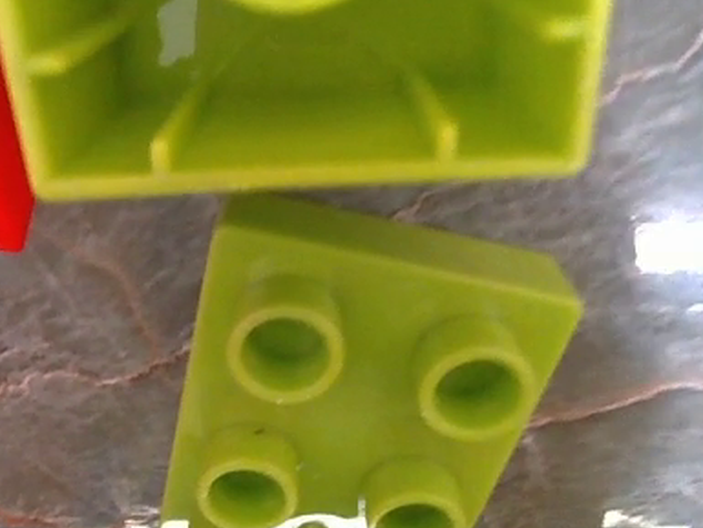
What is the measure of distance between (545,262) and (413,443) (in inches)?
0.80

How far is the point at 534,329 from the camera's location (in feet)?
0.204

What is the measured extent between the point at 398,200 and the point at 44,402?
0.044 metres

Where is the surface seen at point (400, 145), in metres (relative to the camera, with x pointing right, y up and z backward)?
(0.003, 0.007, -0.044)

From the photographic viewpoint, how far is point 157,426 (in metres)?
0.077

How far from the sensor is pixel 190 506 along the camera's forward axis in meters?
0.072

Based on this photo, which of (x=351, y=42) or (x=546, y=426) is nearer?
(x=351, y=42)

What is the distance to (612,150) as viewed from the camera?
0.216ft

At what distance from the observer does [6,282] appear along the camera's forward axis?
0.223 feet

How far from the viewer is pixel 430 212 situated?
0.067m

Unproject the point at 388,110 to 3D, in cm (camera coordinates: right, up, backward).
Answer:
(0.2, 1.0, -5.1)

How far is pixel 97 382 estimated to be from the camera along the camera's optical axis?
0.074 metres

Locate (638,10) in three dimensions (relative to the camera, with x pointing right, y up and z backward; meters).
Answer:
(0.022, 0.020, -0.061)

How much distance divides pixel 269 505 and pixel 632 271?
0.041 meters

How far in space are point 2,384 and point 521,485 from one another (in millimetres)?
59

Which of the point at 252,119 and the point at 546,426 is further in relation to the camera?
the point at 546,426

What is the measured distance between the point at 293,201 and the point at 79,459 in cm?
4.1

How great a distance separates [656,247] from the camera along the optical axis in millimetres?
70

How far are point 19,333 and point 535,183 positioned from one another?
0.172ft

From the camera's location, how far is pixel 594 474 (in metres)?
0.082

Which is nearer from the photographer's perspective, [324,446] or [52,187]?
[52,187]
